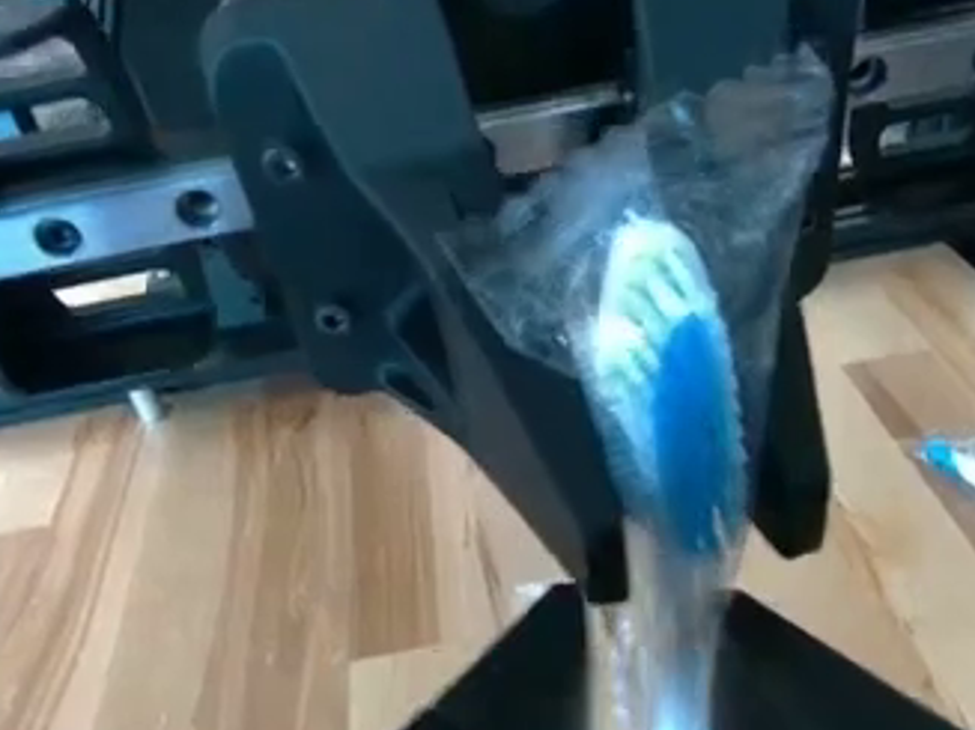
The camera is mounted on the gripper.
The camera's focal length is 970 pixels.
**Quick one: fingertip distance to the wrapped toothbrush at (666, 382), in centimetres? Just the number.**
3.5

